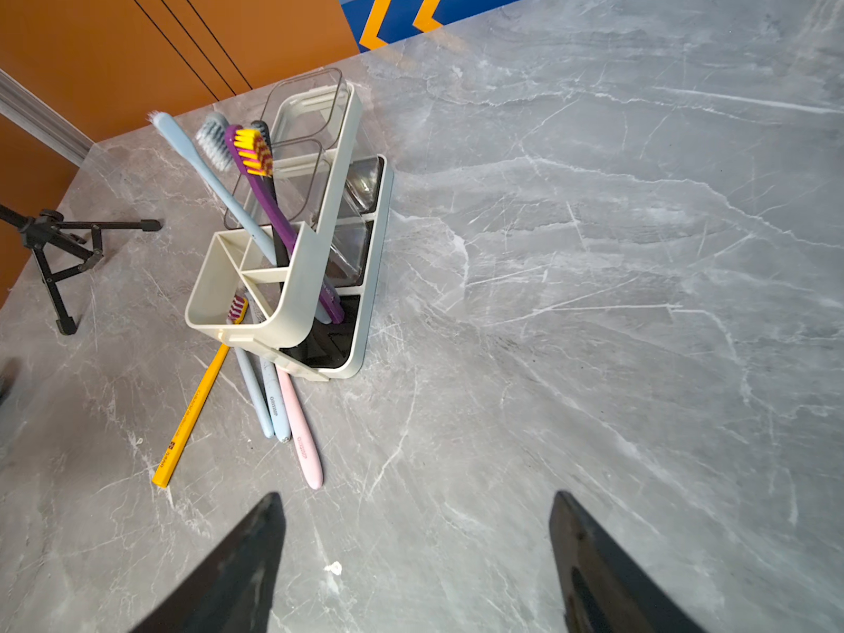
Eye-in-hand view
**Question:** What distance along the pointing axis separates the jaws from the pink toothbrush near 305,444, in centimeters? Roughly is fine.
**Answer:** 15cm

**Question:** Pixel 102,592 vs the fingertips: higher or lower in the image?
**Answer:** Lower

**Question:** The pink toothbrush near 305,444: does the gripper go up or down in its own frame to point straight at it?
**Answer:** Down

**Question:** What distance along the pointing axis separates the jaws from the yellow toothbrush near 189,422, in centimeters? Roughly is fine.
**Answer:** 20cm

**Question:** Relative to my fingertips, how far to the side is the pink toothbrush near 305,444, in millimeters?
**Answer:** Left: 93mm

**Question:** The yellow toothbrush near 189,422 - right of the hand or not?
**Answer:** No

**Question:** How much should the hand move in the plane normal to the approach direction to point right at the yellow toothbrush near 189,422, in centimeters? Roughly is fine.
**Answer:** Left: 22cm / down: 16cm

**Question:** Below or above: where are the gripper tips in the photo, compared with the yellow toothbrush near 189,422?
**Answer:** Below

